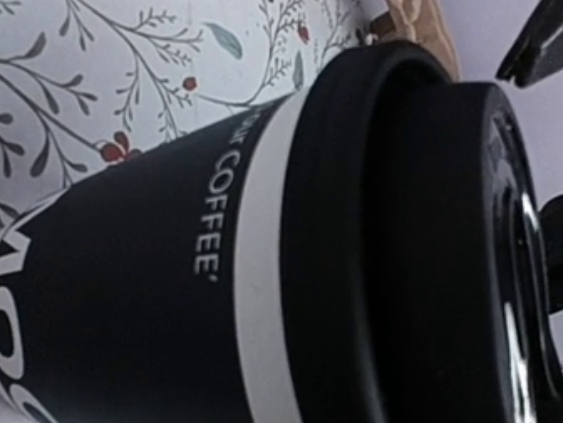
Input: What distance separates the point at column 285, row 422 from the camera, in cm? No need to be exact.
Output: 6 cm
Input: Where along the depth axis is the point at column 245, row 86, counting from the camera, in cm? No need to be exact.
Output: 25 cm
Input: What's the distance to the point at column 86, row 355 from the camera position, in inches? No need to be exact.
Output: 3 in
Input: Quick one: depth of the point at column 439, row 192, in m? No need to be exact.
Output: 0.06 m
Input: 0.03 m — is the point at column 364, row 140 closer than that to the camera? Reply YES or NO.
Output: NO
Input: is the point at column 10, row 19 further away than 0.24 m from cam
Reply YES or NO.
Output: NO
